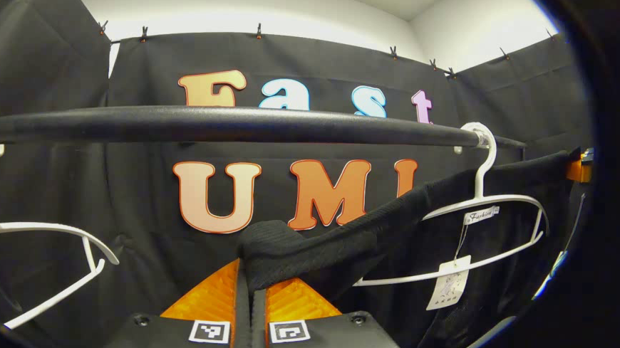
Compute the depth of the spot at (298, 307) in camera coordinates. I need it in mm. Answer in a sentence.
The camera is separated from the spot at (298, 307) by 87 millimeters.
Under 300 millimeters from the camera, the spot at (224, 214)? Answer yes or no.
no
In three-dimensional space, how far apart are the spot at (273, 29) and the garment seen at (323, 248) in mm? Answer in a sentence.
The vector from the spot at (273, 29) to the garment seen at (323, 248) has a length of 1254 millimeters.
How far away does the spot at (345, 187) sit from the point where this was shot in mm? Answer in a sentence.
The depth of the spot at (345, 187) is 912 millimeters.
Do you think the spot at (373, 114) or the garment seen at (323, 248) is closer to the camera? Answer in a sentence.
Of the spot at (373, 114) and the garment seen at (323, 248), the one in front from the camera's view is the garment seen at (323, 248).
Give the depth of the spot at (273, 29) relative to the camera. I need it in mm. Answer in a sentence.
The distance between the camera and the spot at (273, 29) comes out to 975 millimeters.
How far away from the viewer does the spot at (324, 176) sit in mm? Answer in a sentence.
In camera coordinates, the spot at (324, 176) has a depth of 879 millimeters.
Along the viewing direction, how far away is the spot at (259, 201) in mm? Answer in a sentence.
The distance between the camera and the spot at (259, 201) comes out to 797 millimeters.
